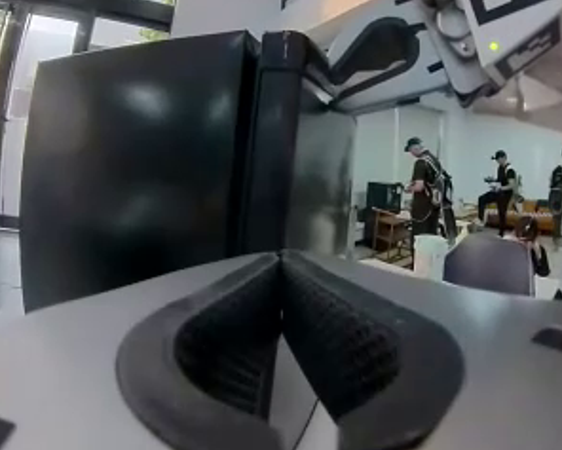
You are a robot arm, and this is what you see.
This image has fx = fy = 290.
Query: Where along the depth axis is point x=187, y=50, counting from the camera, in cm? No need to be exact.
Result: approx. 20 cm
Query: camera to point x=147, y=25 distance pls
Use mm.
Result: approx. 2532 mm
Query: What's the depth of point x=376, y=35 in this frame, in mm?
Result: approx. 198 mm
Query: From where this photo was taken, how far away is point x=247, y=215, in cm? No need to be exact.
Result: approx. 21 cm
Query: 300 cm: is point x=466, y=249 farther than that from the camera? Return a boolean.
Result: false
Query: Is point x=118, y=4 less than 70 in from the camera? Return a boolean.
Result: false
